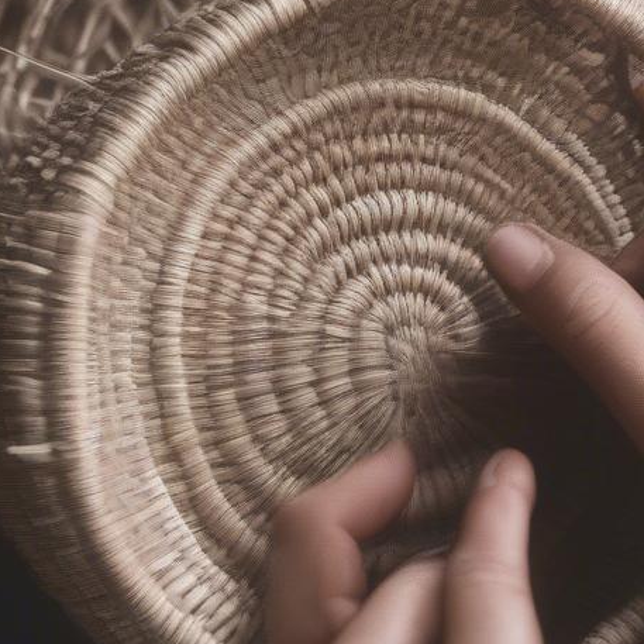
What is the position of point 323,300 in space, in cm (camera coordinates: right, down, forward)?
(0, -1, 48)

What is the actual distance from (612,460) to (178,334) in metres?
0.19

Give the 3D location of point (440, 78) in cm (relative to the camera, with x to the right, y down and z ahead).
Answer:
(5, -10, 50)

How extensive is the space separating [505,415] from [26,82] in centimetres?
29

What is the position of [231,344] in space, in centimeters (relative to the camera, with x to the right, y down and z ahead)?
(-3, 1, 46)

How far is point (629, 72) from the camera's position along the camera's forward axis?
0.49m

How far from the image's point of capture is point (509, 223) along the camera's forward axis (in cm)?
50

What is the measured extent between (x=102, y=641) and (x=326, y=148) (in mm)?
212

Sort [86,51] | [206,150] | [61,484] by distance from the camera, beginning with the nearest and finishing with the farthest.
1. [61,484]
2. [206,150]
3. [86,51]

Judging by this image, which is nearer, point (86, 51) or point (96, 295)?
point (96, 295)

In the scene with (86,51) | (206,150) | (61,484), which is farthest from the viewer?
(86,51)

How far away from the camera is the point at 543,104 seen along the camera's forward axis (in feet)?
1.68

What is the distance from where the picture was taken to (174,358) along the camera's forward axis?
17.4 inches

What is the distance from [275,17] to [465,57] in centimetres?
12

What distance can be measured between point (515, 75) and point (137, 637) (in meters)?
0.28

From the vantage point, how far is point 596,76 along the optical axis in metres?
0.50

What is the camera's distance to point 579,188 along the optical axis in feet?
1.67

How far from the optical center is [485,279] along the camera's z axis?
50 cm

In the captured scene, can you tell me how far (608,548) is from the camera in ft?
1.63

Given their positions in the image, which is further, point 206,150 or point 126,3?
point 126,3

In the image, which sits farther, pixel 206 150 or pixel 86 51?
pixel 86 51

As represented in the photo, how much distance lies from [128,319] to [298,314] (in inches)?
2.9

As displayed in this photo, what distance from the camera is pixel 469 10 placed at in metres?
0.48
